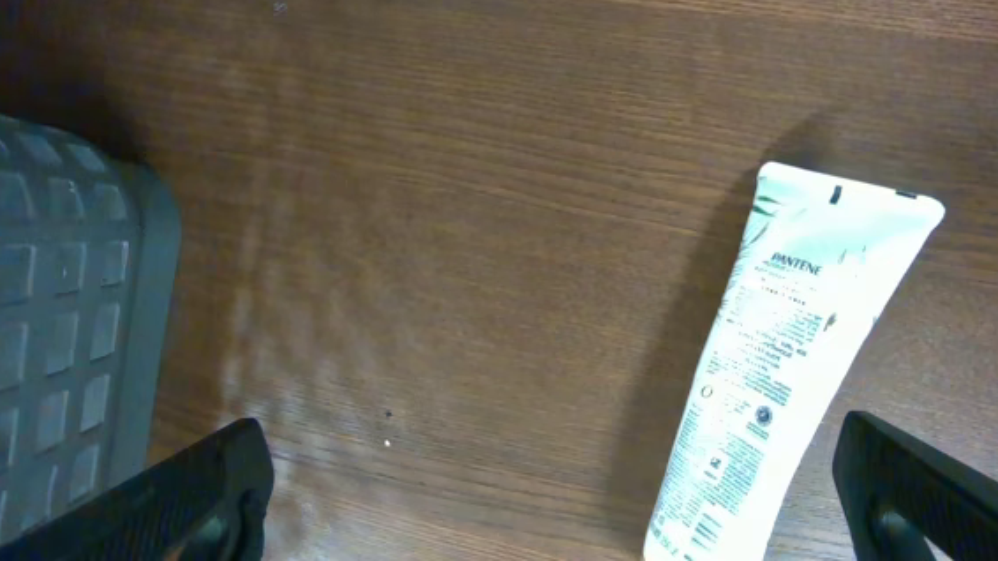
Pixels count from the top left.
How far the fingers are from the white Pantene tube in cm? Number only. 18.1
